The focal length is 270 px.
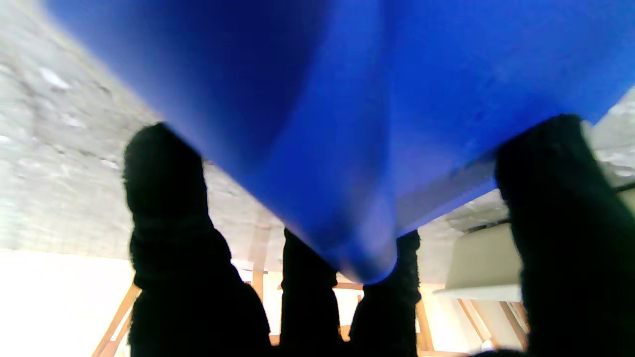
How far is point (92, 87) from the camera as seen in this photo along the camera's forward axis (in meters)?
0.08

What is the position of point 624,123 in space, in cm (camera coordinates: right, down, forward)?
(10.2, -1.8, 8.5)

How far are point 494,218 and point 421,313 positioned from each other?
33.8cm

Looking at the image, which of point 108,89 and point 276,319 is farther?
point 276,319

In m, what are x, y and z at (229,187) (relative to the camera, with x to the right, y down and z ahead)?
(-0.041, 0.004, 0.136)

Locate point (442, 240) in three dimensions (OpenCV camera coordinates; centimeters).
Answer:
(10.6, 4.8, 21.8)

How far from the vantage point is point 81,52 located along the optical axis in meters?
0.07

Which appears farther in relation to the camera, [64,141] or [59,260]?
[59,260]

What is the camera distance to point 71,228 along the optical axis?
207 millimetres

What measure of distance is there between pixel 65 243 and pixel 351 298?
364 millimetres

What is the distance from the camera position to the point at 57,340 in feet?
0.87

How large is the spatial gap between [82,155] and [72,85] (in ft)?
0.15

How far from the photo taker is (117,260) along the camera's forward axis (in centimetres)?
31.7

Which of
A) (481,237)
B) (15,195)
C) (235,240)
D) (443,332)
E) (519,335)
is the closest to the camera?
(15,195)

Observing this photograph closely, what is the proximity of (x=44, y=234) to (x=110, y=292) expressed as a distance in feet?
0.38

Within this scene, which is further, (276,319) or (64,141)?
(276,319)

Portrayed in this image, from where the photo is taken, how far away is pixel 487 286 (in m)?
0.16

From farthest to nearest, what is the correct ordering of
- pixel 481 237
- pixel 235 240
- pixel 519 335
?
pixel 519 335 → pixel 235 240 → pixel 481 237

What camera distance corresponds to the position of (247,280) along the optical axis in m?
0.38

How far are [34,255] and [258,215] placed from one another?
304 mm

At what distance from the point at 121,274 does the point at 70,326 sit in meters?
0.06

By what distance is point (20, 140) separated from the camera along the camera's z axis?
10.1 cm

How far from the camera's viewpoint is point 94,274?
1.015ft
